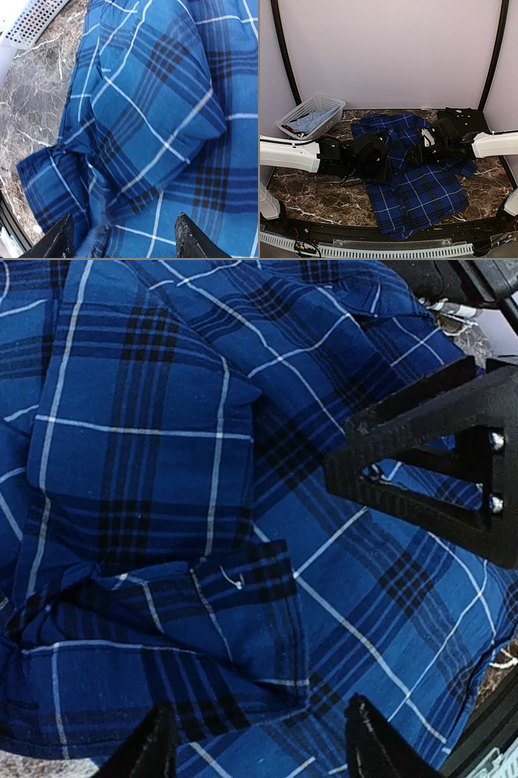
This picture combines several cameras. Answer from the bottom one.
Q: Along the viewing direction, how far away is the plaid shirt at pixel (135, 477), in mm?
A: About 209 mm
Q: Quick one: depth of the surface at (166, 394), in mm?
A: About 210 mm
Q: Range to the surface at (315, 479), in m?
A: About 0.254 m
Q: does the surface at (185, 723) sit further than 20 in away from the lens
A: No
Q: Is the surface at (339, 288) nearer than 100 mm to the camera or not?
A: No
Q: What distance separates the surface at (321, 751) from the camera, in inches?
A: About 7.8 in
